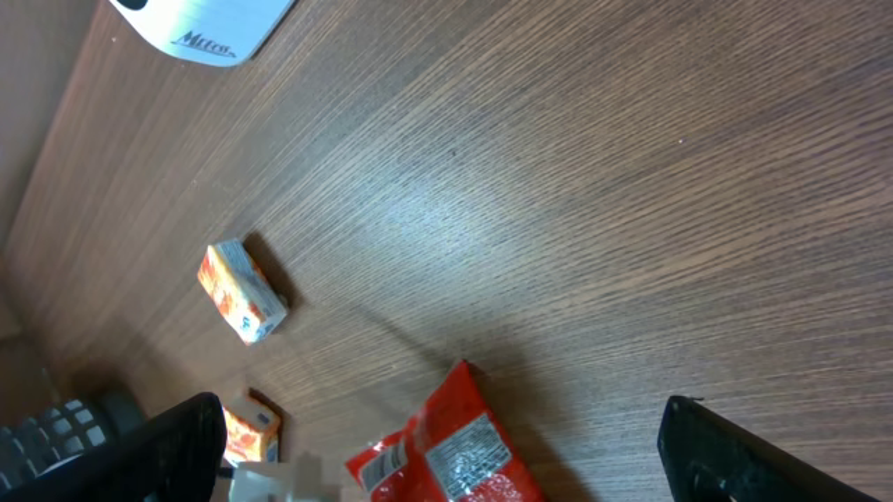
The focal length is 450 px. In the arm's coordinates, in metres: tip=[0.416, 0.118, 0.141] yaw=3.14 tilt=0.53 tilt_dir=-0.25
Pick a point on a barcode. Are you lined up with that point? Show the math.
Barcode: at (469, 458)
Where the gripper would land: (598, 240)
Offset right in the image ≈ -0.052 m
Offset up in the image ≈ -0.131 m
Image right, in the arm's axes = (cos(yaw), sin(yaw)) = (cos(3.14), sin(3.14)) = (-1.000, 0.002)
Image up, in the arm's axes = (-sin(yaw), cos(yaw)) = (-0.002, -1.000)
Move = offset right × image right + offset up × image up = -0.052 × (-1.000, 0.002) + (-0.131) × (-0.002, -1.000) = (0.052, 0.131) m
New position = tip + move = (0.416, 0.118) + (0.052, 0.131) = (0.468, 0.249) m
Length of the move = √(0.052² + 0.131²) = 0.141 m
Lined up (within 0.02 m)? 0.141 ≥ 0.02, so no
